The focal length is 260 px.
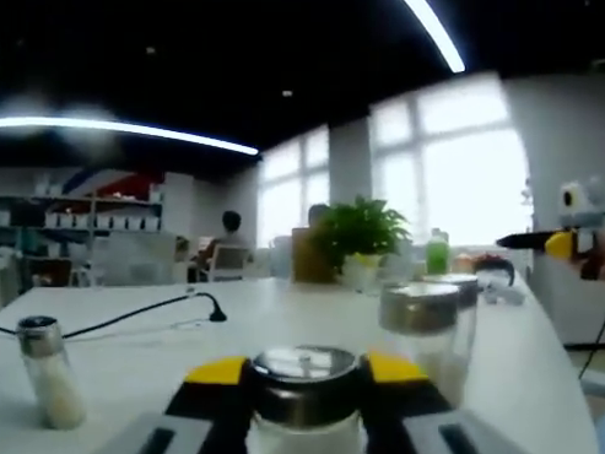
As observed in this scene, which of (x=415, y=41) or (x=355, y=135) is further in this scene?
(x=355, y=135)

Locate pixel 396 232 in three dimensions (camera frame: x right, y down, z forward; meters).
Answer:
(0.385, 0.019, 0.999)

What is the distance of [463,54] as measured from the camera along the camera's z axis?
1.858 meters

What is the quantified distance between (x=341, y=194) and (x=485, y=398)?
304.9cm

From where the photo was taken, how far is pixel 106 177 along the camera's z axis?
12.283 feet

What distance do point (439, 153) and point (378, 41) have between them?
1.303 metres

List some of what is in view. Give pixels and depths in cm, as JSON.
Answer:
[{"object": "seasoning bottle", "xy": [304, 426], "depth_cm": 8.1}, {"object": "desk", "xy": [141, 365], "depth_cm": 24.4}]

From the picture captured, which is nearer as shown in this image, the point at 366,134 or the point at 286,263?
the point at 286,263

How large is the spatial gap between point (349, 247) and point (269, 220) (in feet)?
10.955

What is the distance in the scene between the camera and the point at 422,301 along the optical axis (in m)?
0.136

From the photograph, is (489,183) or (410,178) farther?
(410,178)

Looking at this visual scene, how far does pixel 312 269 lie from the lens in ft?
3.749

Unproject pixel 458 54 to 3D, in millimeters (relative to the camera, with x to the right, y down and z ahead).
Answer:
(1328, -1534, 1544)

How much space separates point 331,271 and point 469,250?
5.506ft

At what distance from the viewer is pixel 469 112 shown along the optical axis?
2.018 metres

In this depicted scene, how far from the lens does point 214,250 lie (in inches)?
102.71

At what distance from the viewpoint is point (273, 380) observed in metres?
0.086

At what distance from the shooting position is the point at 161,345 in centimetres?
31.9
